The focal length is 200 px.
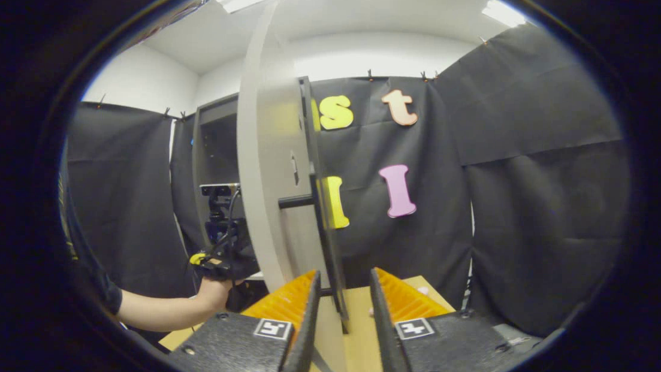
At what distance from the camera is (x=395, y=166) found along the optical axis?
99.9cm

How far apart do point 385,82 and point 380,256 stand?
120.6cm

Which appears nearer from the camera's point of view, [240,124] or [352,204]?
[240,124]

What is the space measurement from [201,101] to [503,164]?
186.7 cm

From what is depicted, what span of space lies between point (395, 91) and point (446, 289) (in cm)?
146.4

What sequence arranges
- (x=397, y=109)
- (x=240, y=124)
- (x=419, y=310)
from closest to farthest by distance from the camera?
(x=419, y=310), (x=240, y=124), (x=397, y=109)

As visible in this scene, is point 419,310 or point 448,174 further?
point 448,174

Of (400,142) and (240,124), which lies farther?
(400,142)

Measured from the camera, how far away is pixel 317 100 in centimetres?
106.4

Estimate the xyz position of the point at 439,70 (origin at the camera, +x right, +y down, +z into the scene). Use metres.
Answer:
(0.772, -0.991, 1.004)

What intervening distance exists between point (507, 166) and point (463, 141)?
0.33m

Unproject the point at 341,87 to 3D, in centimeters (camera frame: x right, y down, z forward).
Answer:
(5.6, -70.1, 106.6)

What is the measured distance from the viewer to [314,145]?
449 millimetres

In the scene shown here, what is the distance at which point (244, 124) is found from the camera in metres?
0.11

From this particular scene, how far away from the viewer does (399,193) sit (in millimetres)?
983

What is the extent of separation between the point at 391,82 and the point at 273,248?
1298mm

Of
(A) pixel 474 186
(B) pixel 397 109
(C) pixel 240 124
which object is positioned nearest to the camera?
(C) pixel 240 124

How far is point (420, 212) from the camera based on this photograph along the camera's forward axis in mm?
957

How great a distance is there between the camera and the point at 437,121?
3.224 feet

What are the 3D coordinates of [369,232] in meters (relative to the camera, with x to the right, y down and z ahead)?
(0.203, 0.274, 0.971)

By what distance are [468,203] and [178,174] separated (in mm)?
1743

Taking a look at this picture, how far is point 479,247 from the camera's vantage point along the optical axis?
830mm

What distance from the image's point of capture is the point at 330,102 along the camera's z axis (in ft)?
3.47
